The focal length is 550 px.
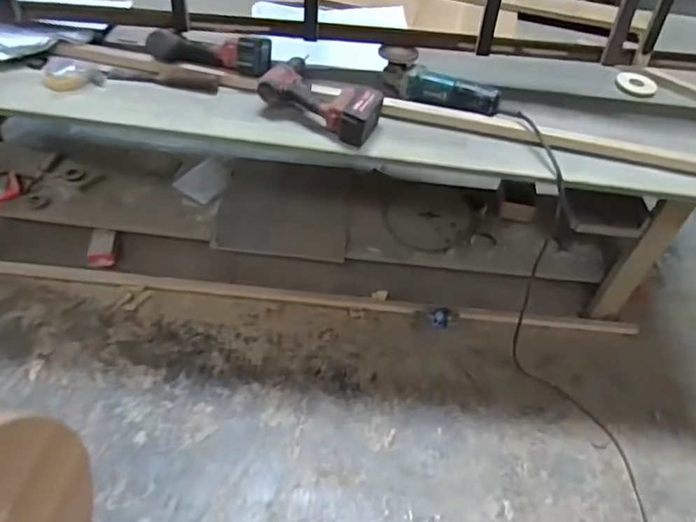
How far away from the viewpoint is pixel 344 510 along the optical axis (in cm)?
132.6

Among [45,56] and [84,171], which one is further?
[84,171]

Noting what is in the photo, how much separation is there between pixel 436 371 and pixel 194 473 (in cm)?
71.4

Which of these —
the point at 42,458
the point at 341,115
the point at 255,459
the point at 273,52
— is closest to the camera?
the point at 42,458

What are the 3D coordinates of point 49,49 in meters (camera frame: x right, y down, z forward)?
(-0.629, -0.447, 1.153)

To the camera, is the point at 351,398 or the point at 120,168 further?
the point at 120,168

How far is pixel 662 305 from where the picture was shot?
1.82 m

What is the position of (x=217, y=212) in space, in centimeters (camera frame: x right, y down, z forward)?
(-40.4, -15.1, 170.0)

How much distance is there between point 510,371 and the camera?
1595 mm

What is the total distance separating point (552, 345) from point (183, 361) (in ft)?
3.58

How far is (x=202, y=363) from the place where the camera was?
1.55 metres

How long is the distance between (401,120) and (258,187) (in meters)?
0.71

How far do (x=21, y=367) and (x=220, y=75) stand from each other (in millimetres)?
962

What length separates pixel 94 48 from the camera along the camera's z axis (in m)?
1.17

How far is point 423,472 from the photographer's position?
1.41 m

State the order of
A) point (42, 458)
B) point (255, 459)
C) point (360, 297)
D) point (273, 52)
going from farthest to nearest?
point (360, 297), point (255, 459), point (273, 52), point (42, 458)

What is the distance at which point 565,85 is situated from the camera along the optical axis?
4.471ft

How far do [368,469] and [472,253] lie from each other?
29.54 inches

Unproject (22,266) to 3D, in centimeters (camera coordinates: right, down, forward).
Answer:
(-97.3, 1.7, 164.3)

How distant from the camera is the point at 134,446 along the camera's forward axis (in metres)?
1.38

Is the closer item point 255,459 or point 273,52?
point 273,52

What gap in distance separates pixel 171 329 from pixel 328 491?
25.14 inches

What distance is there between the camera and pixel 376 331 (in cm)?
166.5
